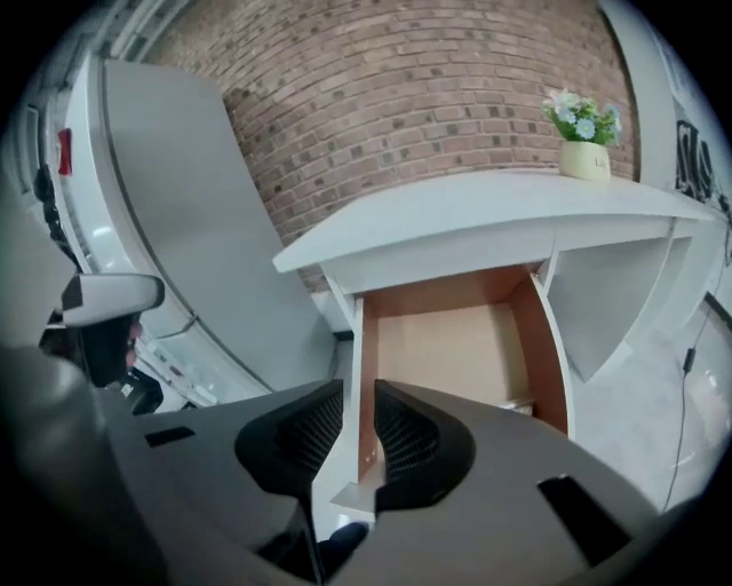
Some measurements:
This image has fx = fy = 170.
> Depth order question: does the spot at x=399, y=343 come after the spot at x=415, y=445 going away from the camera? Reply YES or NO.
YES
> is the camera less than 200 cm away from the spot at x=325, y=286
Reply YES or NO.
YES
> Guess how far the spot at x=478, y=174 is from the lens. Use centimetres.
Approximately 39.9 cm.
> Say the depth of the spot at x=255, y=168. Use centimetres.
I'd say 57.0 cm.
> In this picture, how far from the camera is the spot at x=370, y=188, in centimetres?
Estimated at 60.1 cm.
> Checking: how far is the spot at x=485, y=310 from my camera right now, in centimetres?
27.8 cm from the camera.
